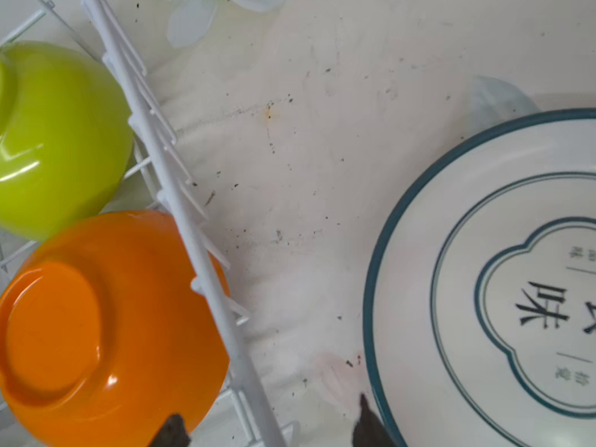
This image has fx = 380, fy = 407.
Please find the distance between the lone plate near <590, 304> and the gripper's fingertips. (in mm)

156 millimeters.

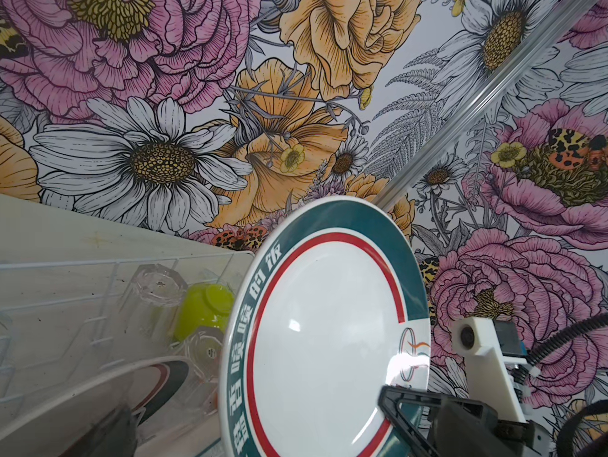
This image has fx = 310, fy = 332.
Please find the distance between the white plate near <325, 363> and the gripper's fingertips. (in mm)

127 millimeters.

